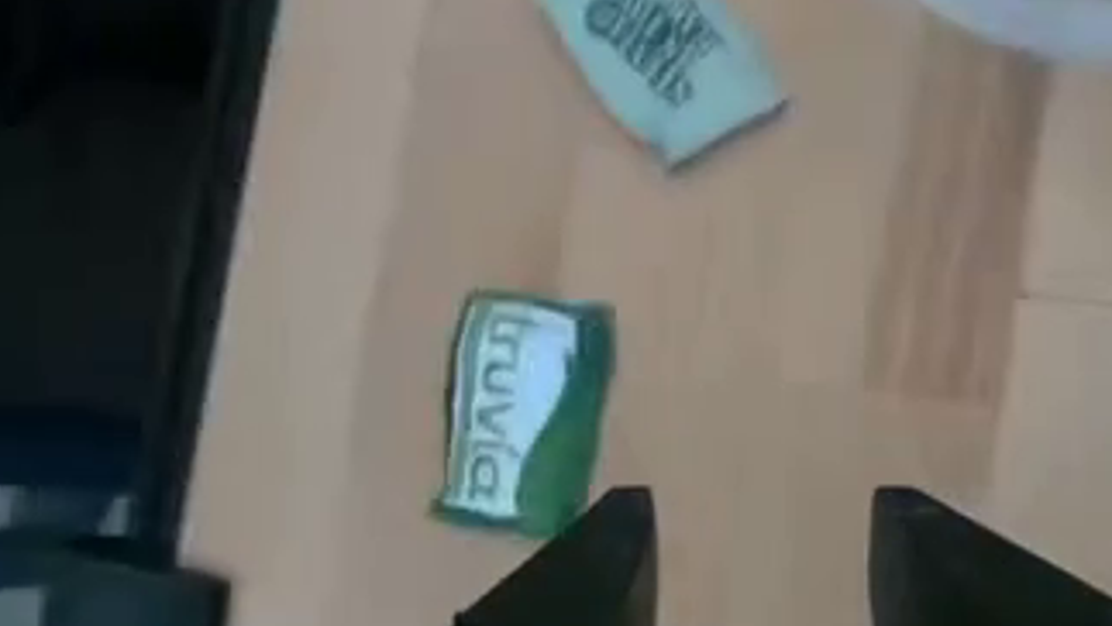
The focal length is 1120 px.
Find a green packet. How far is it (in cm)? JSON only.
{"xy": [531, 345], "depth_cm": 23.3}
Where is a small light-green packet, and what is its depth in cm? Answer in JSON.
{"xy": [669, 56], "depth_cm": 23.1}
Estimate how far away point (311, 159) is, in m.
0.27
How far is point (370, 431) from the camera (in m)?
0.25
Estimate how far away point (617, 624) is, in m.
0.08
